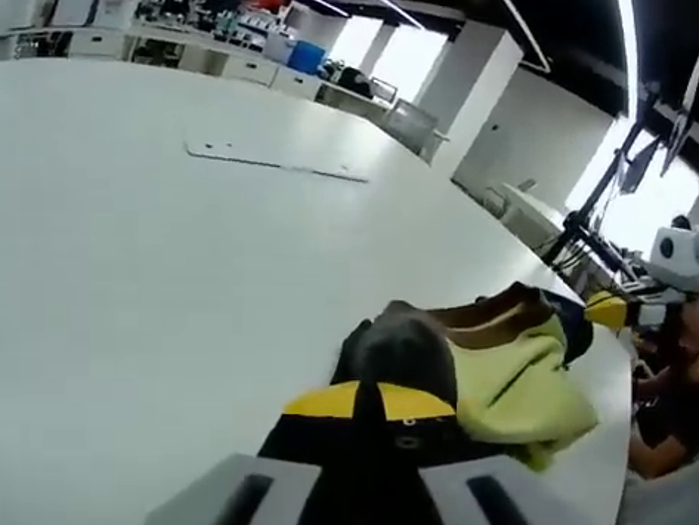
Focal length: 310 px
Query: Pixel (544, 120) is how far from the camera, in centimetres? Round it. Tell me briefly.
Result: From the viewpoint of this photo, pixel (544, 120) is 372 centimeters away.
Query: What distance is pixel (195, 289) from the camera at, in centimetres? Round it. Tell me briefly.
Result: The z-distance from the camera to pixel (195, 289) is 19 centimeters.
Query: How far is pixel (148, 312) to pixel (161, 419), in centimetres? Round it. Tell me briefly.
Result: The distance from pixel (148, 312) to pixel (161, 419) is 7 centimeters.
